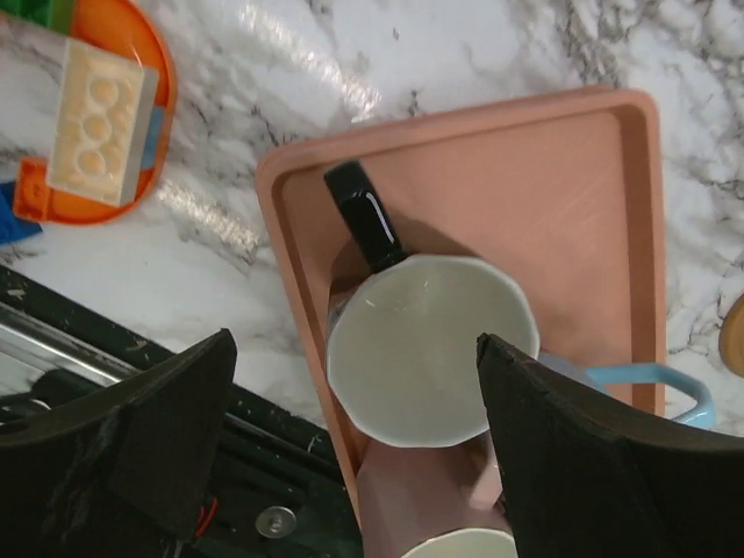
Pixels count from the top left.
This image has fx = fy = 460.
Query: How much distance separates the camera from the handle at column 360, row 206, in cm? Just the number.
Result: 16.5
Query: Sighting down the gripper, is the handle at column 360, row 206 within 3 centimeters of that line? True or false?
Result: True.
